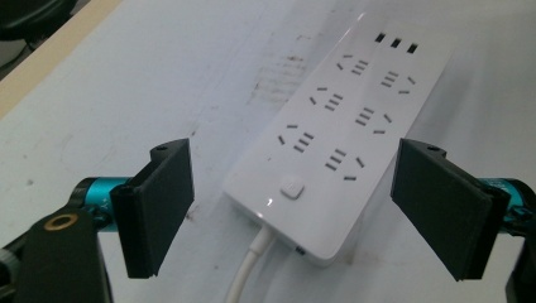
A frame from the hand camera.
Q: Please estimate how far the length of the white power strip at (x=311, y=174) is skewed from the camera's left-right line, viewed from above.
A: About 54 deg
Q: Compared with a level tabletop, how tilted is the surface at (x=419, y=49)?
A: About 1 deg
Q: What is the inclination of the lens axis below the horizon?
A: About 60 deg
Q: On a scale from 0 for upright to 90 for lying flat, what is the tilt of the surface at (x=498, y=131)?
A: About 90 deg
